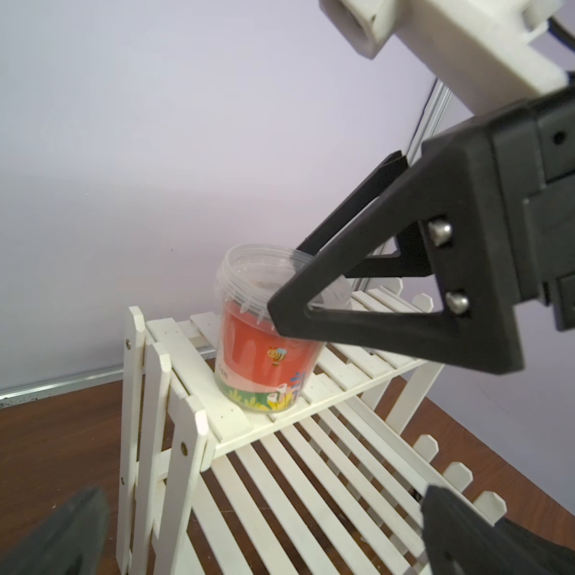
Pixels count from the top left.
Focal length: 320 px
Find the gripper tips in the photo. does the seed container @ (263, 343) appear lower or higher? Higher
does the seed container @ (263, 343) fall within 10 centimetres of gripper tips Yes
